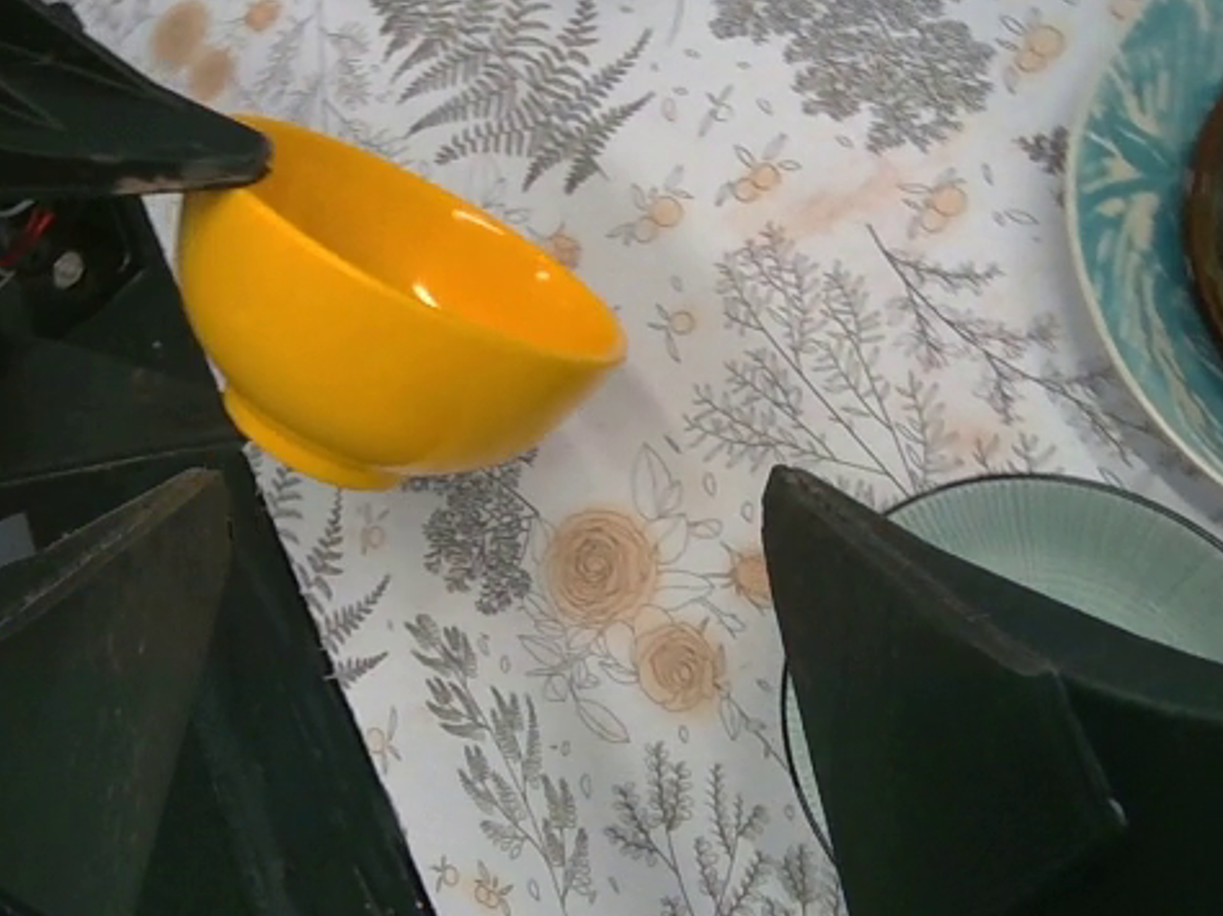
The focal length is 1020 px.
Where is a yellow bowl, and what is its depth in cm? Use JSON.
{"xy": [390, 334], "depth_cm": 18.9}
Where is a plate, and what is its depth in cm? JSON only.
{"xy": [1084, 543], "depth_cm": 24.6}
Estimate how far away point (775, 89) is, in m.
0.358
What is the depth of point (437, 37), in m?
0.438
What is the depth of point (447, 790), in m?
0.342
